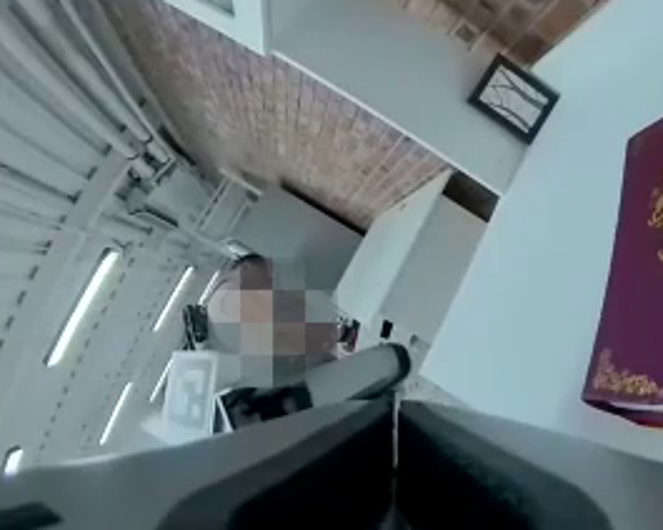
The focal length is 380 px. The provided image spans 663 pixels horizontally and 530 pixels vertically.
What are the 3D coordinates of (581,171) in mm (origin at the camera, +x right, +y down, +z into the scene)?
(342, -125, 438)

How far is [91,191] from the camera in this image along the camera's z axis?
300.6cm

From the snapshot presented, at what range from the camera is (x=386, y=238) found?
1.689 metres

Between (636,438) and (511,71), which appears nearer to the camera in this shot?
(636,438)

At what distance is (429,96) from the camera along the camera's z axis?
64.3cm

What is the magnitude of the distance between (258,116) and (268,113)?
0.117 metres

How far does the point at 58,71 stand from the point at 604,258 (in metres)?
2.277

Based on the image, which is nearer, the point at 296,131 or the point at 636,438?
the point at 636,438

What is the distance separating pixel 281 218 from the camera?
2756 mm

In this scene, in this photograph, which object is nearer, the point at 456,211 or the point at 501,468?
the point at 501,468

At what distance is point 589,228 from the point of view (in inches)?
14.79

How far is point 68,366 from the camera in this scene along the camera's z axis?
14.198 ft

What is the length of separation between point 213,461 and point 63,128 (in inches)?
122.50

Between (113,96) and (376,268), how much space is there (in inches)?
74.41

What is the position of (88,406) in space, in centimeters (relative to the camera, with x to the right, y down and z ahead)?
(-333.8, 195.4, 482.0)

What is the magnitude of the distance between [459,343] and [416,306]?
674 mm

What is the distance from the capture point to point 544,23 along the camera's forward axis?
55.9cm

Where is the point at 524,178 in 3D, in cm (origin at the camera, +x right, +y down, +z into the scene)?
(34.1, -15.2, 60.5)

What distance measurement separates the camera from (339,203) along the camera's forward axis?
8.309 ft

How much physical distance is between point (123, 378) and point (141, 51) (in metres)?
4.454

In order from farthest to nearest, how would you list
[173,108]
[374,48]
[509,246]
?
[173,108]
[374,48]
[509,246]

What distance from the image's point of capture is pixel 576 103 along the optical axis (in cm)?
53.0

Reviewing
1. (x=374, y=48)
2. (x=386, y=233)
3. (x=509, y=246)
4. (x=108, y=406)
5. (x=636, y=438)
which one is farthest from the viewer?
(x=108, y=406)
